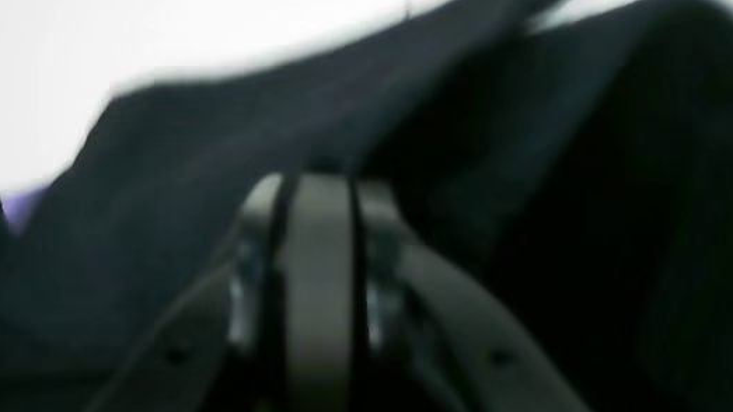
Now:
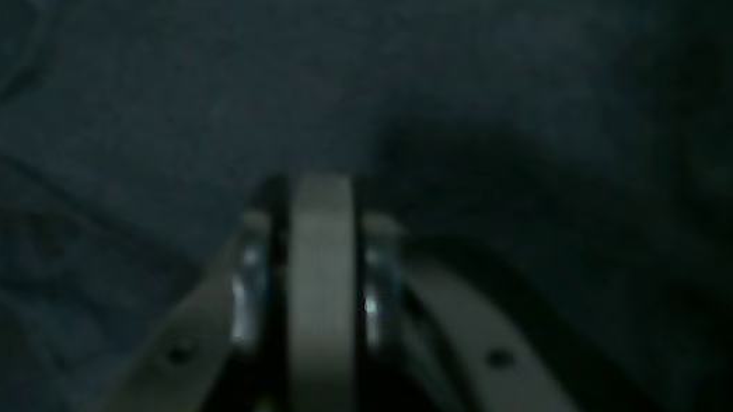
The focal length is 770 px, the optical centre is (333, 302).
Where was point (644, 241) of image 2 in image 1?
hidden
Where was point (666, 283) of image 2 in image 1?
hidden
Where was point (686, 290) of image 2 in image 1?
hidden
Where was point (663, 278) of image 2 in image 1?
hidden
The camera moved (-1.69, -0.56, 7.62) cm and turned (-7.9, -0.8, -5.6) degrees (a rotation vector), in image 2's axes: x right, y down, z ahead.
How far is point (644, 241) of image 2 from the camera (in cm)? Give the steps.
Same point in image 1: hidden, so can't triangulate
Depth by eye ~ 13.4 cm
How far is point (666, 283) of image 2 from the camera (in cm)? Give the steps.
Same point in image 1: hidden, so can't triangulate
Depth by eye ~ 13.2 cm
